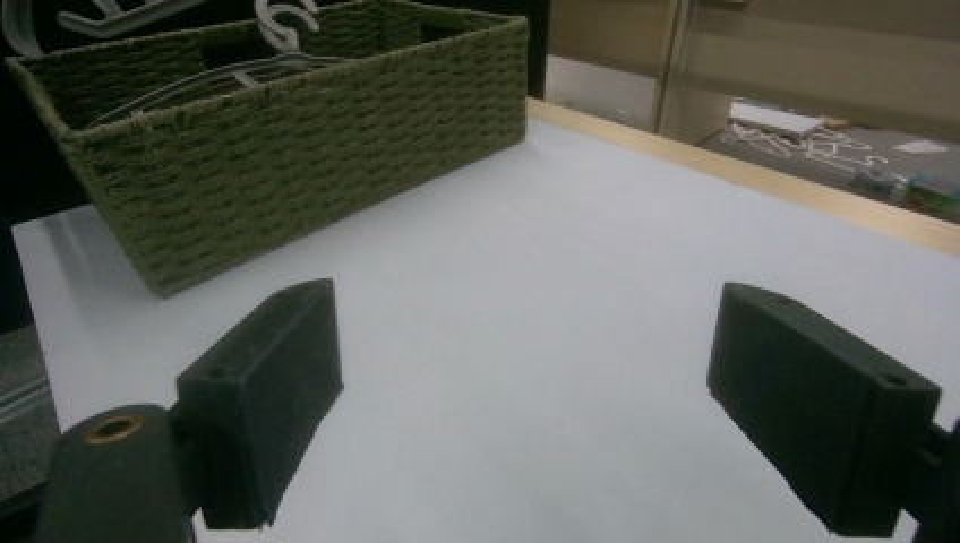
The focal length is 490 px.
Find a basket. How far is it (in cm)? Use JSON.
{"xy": [306, 136], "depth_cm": 36.4}
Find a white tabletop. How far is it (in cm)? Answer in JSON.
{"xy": [544, 261], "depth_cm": 35.9}
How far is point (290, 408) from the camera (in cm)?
7.7
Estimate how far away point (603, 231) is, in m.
0.388
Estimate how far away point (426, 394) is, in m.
0.269
